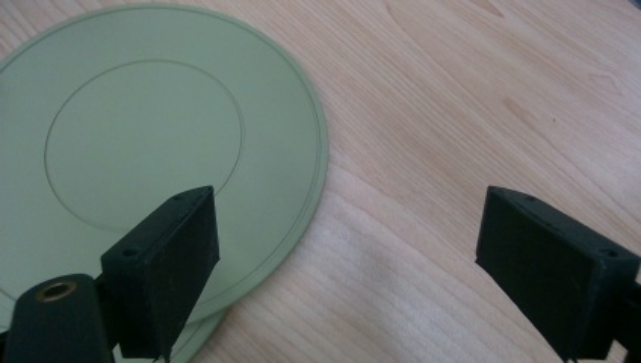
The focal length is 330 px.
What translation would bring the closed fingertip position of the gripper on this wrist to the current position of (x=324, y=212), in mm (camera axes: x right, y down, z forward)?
(-7, 8, 45)

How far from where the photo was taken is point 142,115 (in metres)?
0.151

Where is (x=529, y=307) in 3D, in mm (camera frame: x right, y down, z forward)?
(51, 31, 79)

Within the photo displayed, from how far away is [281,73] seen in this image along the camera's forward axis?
0.564 feet

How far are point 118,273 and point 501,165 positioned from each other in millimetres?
176

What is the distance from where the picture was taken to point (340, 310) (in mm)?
144

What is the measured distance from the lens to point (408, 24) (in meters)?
0.198

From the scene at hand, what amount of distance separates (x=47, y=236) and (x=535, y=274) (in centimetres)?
16.7

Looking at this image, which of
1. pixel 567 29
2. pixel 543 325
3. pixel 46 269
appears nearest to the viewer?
pixel 543 325

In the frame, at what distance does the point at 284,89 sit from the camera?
17.0 cm

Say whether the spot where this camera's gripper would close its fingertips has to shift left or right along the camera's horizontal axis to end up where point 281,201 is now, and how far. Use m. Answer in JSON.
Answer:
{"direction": "left", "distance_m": 0.026}

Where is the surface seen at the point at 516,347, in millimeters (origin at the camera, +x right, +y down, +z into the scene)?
(87, 74, 145)

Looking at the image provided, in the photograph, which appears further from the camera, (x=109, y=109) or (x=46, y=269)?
(x=109, y=109)

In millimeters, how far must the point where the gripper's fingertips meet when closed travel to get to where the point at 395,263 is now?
57

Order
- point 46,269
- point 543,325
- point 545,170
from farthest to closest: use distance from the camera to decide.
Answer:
1. point 545,170
2. point 46,269
3. point 543,325

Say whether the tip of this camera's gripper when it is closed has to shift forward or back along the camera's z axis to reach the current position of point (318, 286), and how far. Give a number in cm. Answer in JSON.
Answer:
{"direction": "forward", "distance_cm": 3.4}

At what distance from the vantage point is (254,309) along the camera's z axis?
141 millimetres

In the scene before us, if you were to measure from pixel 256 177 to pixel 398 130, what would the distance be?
7.8 centimetres

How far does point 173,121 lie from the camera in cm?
15.2

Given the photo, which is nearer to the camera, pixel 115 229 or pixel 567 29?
pixel 115 229

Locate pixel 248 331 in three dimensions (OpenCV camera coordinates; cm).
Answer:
(-3.0, 6.3, 13.8)

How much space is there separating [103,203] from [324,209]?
3.71 inches

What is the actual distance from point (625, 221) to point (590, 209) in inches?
0.72

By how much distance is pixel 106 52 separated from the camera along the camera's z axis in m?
0.163

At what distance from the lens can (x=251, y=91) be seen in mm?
167

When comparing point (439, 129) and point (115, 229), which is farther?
point (439, 129)

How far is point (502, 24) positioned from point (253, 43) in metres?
0.155
